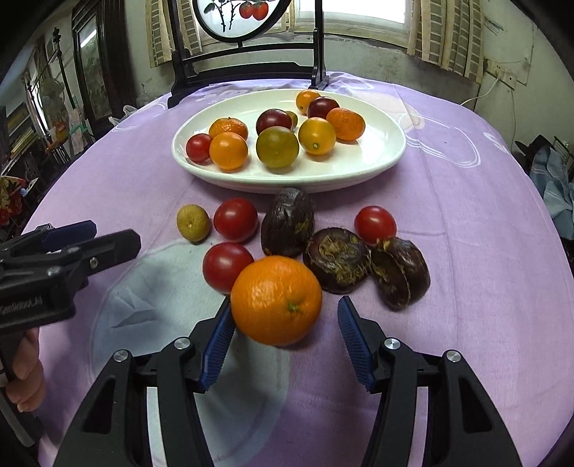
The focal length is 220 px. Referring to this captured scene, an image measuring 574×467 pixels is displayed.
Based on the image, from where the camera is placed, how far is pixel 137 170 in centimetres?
23.2

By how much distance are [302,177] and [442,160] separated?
202 millimetres

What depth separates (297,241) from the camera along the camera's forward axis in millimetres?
131

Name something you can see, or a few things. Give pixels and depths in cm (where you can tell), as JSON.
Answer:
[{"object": "small yellow-green fruit", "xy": [193, 222], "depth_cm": 14.6}, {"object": "big orange", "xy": [276, 300], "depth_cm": 9.2}, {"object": "mandarin", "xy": [345, 123], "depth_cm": 20.4}, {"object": "red tomato", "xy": [198, 147], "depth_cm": 18.6}, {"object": "orange tomato", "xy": [229, 150], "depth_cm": 17.6}, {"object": "white oval plate", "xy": [377, 158]}]

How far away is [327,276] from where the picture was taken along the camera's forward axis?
12.3cm

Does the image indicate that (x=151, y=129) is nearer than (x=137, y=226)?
No

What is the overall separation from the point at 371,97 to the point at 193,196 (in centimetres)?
35.4

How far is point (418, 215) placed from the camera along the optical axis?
16.7 centimetres

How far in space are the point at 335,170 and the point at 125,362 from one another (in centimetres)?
20.4

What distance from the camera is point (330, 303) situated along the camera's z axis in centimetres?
12.9

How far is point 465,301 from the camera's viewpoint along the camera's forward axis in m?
0.12

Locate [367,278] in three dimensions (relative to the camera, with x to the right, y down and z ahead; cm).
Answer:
(5.2, 2.3, 13.7)

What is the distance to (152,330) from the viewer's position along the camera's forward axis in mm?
119

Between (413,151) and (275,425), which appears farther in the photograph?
(413,151)

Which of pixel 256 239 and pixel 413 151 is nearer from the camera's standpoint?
pixel 256 239

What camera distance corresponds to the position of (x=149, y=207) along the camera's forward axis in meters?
0.19

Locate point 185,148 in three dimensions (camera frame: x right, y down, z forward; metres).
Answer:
(-0.109, -0.102, 0.201)

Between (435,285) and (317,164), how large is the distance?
0.15m
